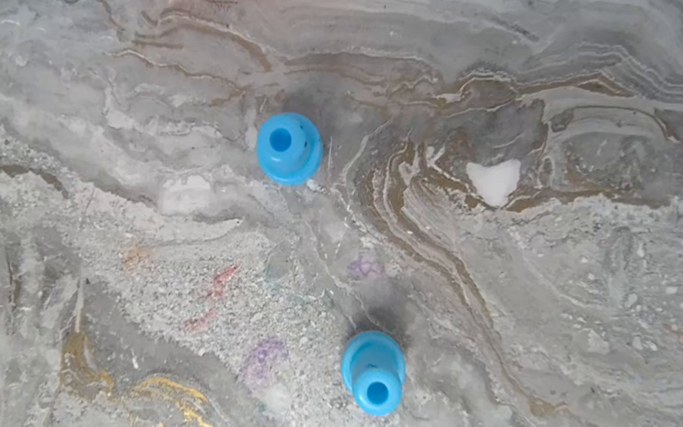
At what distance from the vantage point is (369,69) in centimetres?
20.5

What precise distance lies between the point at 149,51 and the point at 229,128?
4.6cm

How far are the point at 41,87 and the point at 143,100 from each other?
0.047 m

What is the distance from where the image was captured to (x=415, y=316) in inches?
8.08

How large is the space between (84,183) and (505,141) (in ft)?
0.592

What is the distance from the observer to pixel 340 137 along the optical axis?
8.06 inches

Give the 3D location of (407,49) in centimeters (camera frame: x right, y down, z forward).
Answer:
(2.6, -6.2, 20.5)

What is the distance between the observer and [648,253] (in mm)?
205

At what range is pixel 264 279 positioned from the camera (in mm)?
205

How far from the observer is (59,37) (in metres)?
0.205

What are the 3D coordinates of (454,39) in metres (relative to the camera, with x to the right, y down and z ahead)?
(0.045, -0.065, 0.205)

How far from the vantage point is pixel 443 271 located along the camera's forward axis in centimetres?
20.5

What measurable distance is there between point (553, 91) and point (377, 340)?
11.7 cm

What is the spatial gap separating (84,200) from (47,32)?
2.73 inches

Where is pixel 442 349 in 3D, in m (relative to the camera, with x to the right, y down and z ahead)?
(0.042, 0.054, 0.205)

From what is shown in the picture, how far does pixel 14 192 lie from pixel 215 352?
0.367 feet

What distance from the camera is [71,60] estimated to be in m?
0.205

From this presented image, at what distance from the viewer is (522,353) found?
205mm
